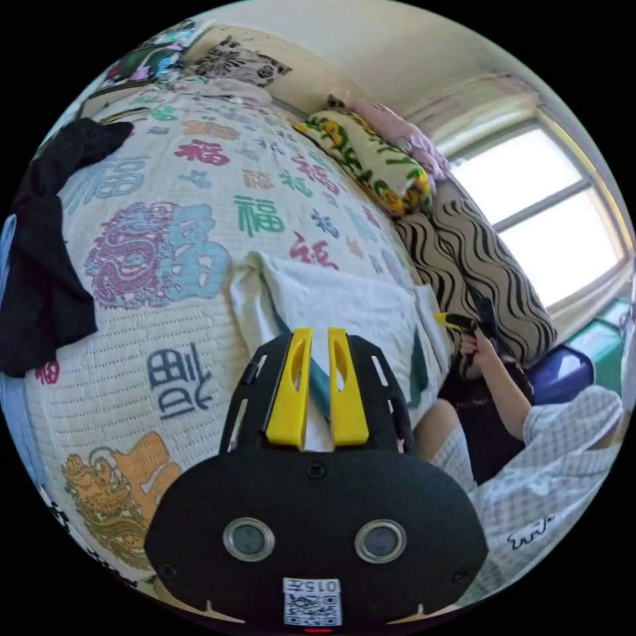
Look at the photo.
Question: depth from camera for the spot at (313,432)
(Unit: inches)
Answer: 9.0 inches.

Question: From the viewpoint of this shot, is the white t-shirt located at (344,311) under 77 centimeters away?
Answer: Yes.

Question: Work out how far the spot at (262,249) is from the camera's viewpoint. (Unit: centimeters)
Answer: 28.2 centimeters.

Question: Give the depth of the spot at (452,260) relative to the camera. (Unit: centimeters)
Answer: 89.1 centimeters.

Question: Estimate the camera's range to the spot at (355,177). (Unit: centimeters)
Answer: 91.1 centimeters.

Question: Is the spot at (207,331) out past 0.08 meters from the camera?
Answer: Yes.

